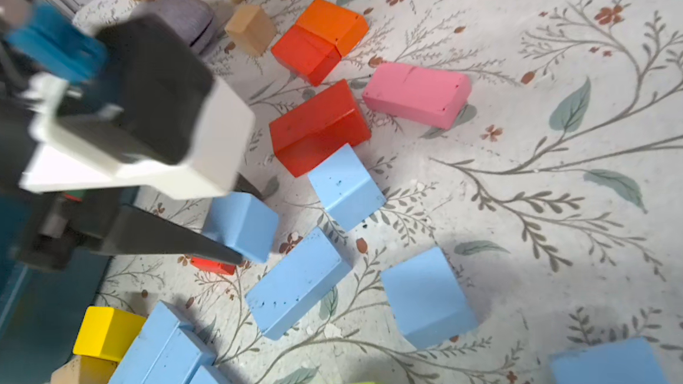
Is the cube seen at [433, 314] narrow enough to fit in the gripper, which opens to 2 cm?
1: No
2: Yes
1
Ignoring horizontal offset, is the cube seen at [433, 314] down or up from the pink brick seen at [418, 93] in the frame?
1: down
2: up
1
